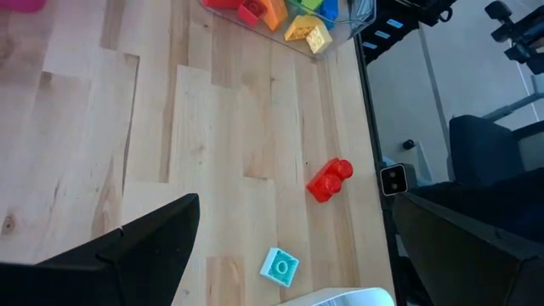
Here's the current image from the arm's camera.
Input: Hey, the gripper's getting a bit close to the yellow brick seen at [318, 38] — which way should it scoot sideways to line up?
Output: right
Input: Please state whether the yellow brick seen at [318, 38] is down or up from the teal die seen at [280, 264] in the image frame.
Output: up
Input: fingertips past the teal die after moving the gripper 10 cm forward? Write 1 for yes and 0 for no.
Output: 0
